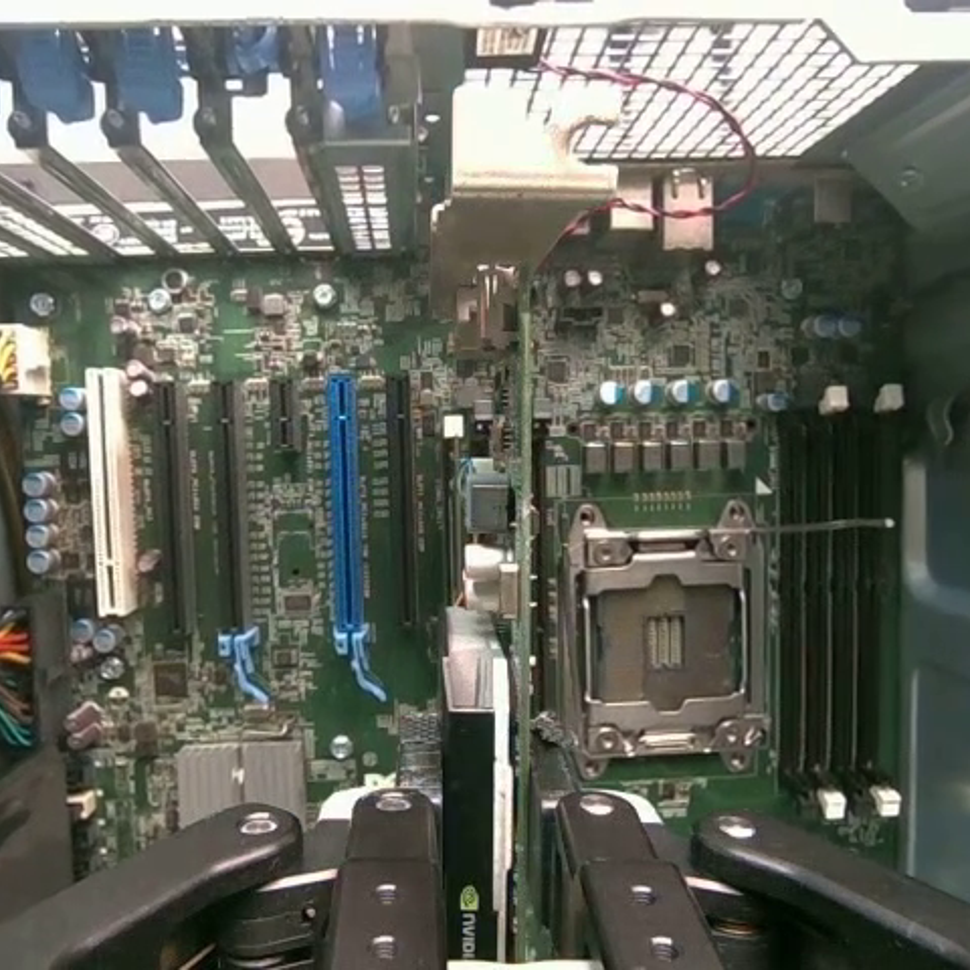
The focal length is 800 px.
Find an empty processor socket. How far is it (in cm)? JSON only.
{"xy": [657, 637], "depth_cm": 29.4}
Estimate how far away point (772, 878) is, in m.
0.090
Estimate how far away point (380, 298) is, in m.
0.286
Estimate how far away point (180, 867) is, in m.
0.088
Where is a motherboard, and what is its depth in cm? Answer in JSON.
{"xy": [265, 589], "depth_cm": 29.0}
